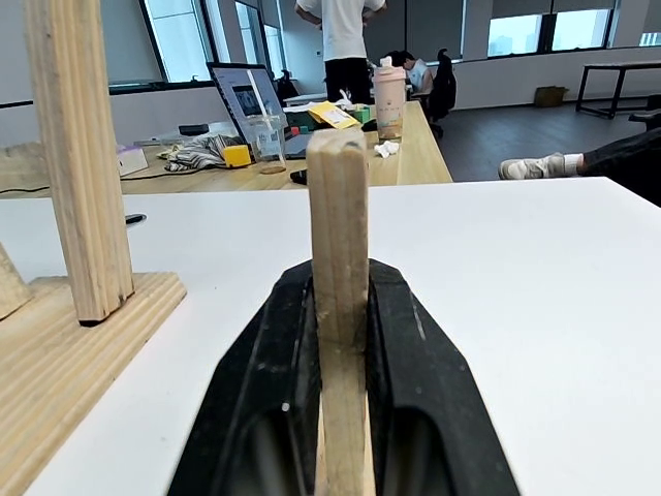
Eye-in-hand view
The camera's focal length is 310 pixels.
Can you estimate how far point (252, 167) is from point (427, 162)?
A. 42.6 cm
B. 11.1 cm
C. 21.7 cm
A. 42.6 cm

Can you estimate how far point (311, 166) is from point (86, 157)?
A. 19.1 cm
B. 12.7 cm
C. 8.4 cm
A. 19.1 cm

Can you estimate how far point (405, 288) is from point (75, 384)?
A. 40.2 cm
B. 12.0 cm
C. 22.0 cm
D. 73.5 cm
C. 22.0 cm

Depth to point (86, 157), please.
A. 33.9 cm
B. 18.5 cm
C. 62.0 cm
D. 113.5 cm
B. 18.5 cm

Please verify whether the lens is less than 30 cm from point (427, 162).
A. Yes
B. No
B. No

